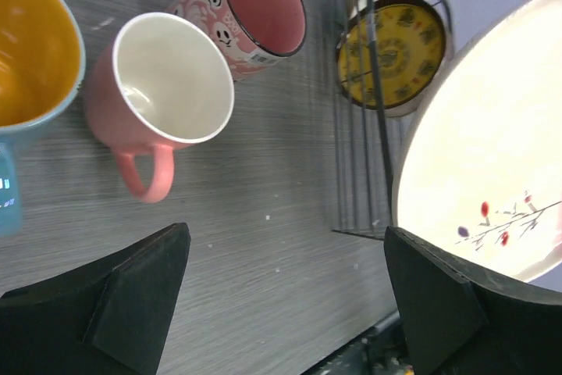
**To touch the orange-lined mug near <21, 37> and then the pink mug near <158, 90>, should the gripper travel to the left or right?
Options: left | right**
right

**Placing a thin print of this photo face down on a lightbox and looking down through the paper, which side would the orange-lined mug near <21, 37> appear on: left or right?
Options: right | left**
right

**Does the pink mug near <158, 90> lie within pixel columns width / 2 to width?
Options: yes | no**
no

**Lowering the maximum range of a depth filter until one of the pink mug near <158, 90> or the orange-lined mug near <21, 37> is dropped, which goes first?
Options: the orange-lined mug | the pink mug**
the pink mug

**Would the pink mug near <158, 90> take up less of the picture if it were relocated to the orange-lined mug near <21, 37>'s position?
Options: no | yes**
no

